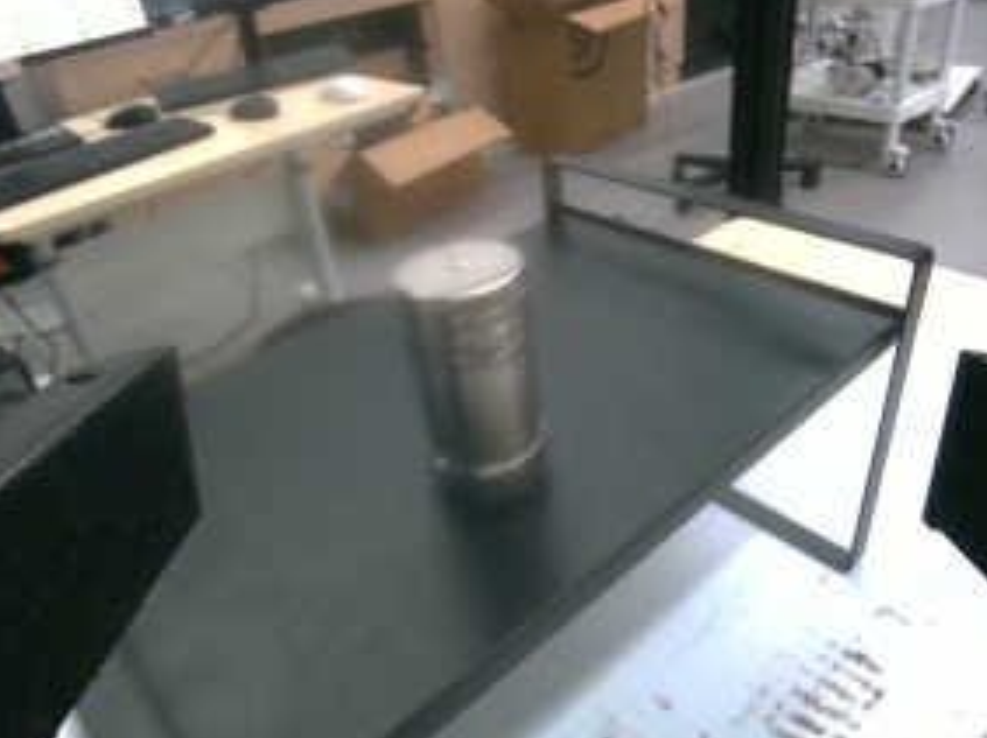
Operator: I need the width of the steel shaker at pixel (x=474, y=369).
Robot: 3.7 centimeters
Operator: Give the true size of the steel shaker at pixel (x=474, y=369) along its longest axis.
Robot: 8.3 centimeters
